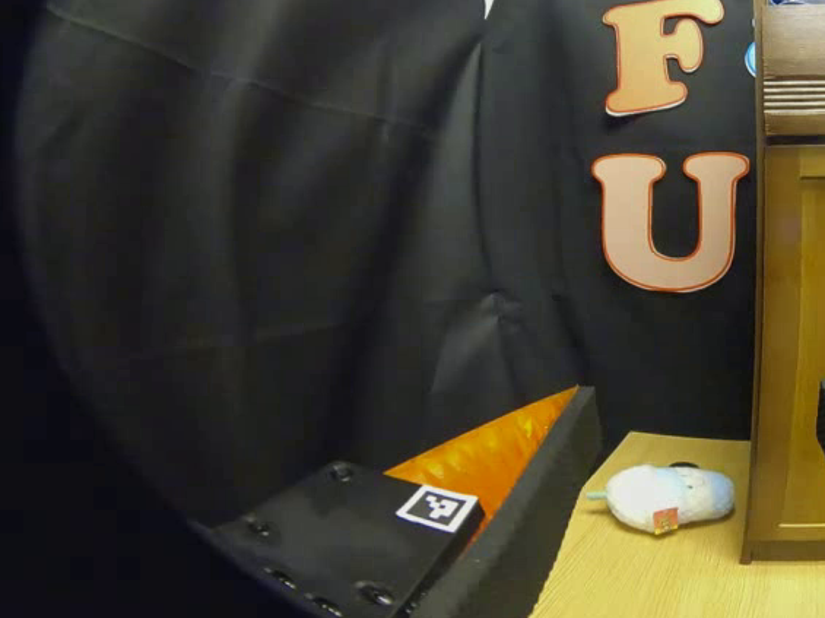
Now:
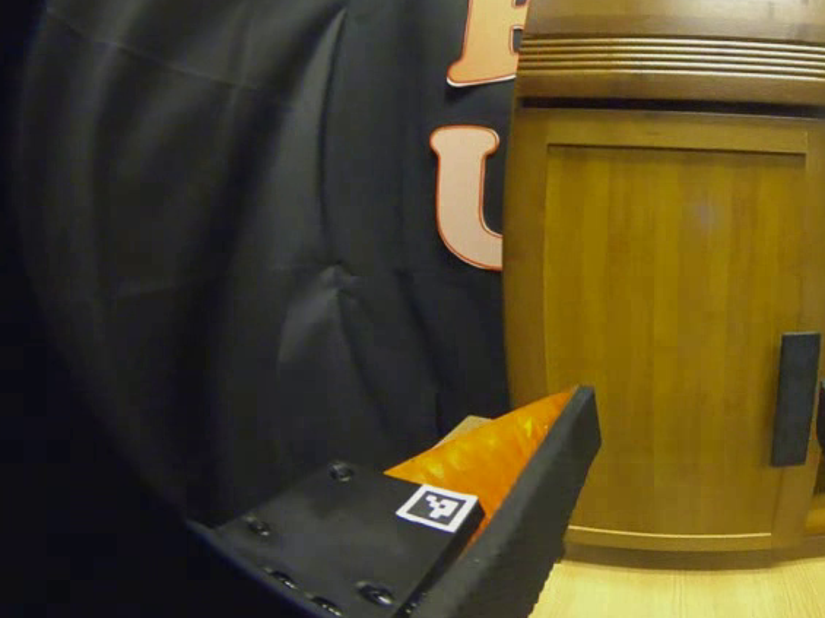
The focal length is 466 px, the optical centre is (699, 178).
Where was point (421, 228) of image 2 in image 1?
[583, 254]
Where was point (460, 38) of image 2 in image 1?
[612, 68]
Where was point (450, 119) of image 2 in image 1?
[612, 147]
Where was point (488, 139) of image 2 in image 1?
[654, 166]
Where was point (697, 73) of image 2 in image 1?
out of view
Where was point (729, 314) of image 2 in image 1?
out of view
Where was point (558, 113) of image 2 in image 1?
[807, 148]
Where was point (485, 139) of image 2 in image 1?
[651, 166]
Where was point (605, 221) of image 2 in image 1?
out of view
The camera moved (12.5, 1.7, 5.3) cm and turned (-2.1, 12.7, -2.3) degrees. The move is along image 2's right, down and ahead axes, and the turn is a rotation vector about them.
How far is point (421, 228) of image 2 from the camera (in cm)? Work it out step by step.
Match in image 1: (583, 254)
Lens distortion: too large to triangulate
Depth by eye ≈ 86.9 cm
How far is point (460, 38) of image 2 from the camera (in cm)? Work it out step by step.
Match in image 1: (612, 68)
Lens distortion: too large to triangulate
Depth by eye ≈ 89.5 cm
